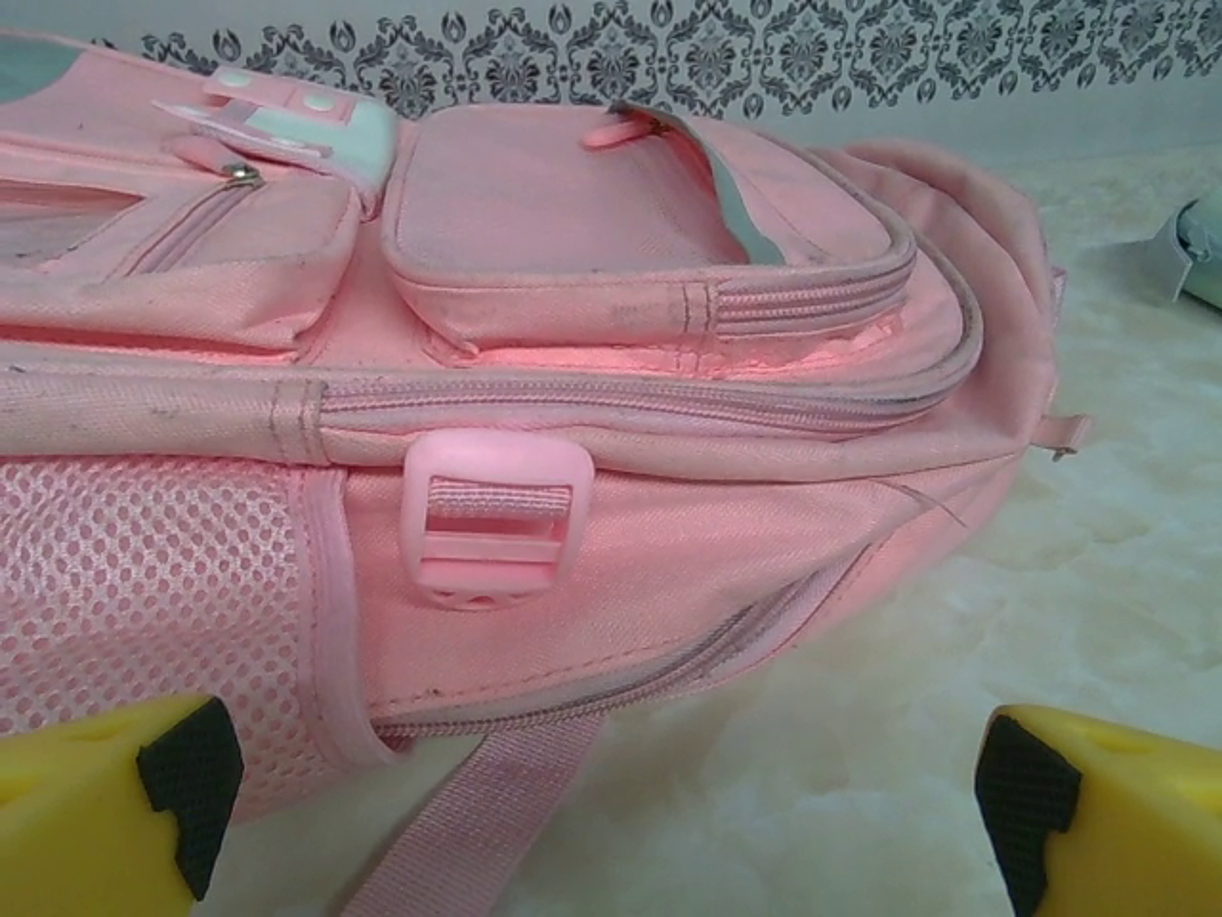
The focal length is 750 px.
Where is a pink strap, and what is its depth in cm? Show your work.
Position in the image: (461, 841)
Edges: (433, 789), (524, 857)
Span in pixels = √((524 - 433)² + (857 - 789)²) = 114 px
Real span ≈ 2.6 cm
Depth = focal length × real span / span in pixels = 750 × 2.6 / 114 = 17.1 cm
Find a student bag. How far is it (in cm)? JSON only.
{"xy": [575, 383], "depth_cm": 15.5}
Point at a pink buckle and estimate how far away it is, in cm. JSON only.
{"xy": [491, 522], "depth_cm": 14.1}
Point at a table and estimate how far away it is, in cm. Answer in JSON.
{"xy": [993, 633], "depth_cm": 20.1}
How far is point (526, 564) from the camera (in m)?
0.145
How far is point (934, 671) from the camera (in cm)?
19.3
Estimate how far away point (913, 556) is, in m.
0.187
